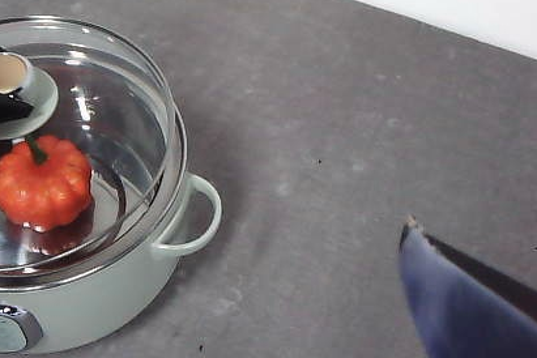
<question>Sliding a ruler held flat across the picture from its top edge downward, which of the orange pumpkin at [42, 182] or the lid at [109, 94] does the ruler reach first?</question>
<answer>The lid.</answer>
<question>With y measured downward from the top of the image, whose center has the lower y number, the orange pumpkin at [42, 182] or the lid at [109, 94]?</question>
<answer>The lid.</answer>
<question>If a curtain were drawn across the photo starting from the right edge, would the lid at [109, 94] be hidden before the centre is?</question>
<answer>No.</answer>
